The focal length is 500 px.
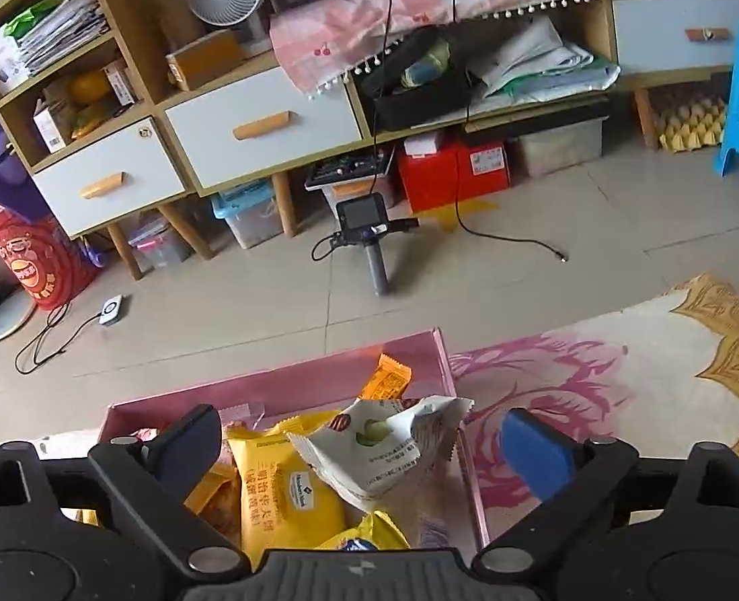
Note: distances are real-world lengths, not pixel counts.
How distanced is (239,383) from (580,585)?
0.994 ft

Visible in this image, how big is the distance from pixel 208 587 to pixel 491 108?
3.250ft

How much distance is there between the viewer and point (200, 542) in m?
0.060

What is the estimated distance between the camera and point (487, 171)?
3.366ft

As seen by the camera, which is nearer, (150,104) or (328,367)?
(328,367)

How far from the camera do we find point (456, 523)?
0.238m

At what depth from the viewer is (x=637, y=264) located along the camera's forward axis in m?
0.797

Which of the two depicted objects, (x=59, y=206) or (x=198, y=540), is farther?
(x=59, y=206)

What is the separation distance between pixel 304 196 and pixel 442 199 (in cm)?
32.6

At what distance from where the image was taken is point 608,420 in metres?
0.273

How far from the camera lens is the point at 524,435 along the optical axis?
4.71 inches

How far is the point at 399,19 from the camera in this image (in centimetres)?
82.4

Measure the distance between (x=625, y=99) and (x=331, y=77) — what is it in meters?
0.706

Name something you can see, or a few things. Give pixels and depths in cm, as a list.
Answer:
- flowered cloth (665, 398): 26.9 cm
- white packet (386, 455): 22.0 cm
- yellow packet (287, 499): 25.4 cm

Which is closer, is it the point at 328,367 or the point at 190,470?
the point at 190,470

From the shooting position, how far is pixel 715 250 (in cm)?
75.7

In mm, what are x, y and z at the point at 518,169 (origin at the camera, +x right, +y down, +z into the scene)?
(337, -294, 1066)

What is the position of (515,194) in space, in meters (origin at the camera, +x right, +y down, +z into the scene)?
(0.316, -0.227, 1.034)
